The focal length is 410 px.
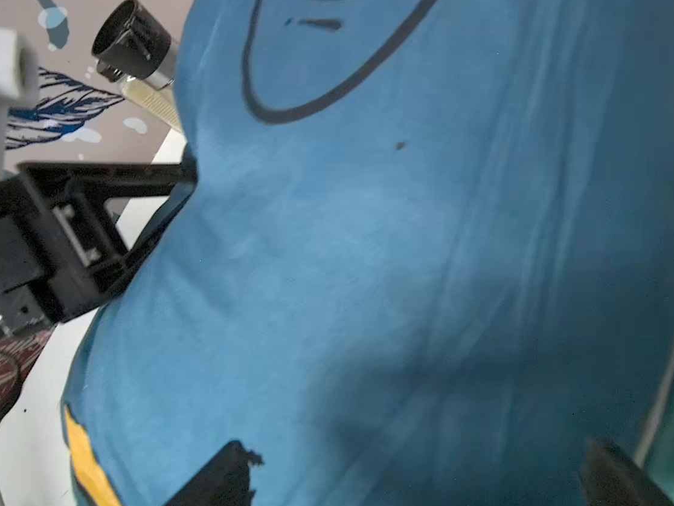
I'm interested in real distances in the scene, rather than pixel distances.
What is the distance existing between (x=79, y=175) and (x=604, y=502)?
23.1 centimetres

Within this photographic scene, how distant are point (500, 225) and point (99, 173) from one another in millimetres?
191

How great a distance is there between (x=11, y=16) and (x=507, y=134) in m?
0.61

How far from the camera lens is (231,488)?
9.4cm

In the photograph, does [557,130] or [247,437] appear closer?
[557,130]

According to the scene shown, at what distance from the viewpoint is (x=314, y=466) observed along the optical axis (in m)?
0.12

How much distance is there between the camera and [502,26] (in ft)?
0.36

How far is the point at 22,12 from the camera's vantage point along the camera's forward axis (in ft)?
1.72

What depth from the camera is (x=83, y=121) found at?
58.8 cm

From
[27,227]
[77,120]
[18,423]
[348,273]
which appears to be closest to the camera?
[348,273]

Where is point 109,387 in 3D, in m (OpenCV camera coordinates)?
(-0.085, 0.048, 0.181)

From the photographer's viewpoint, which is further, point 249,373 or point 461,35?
point 249,373

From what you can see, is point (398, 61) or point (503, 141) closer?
point (503, 141)

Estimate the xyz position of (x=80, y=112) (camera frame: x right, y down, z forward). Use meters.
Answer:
(-0.316, -0.168, 0.583)

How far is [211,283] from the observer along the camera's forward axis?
0.16m

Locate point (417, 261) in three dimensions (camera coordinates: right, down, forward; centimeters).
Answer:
(2.3, 0.2, 11.1)

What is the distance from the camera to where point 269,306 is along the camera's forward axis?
13.8 cm

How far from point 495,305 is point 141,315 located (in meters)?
0.14

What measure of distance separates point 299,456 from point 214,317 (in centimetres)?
5.3

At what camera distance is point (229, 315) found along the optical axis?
14.8 cm

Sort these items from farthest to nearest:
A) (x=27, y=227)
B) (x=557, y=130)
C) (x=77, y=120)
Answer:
1. (x=77, y=120)
2. (x=27, y=227)
3. (x=557, y=130)

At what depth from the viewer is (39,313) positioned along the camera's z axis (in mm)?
200
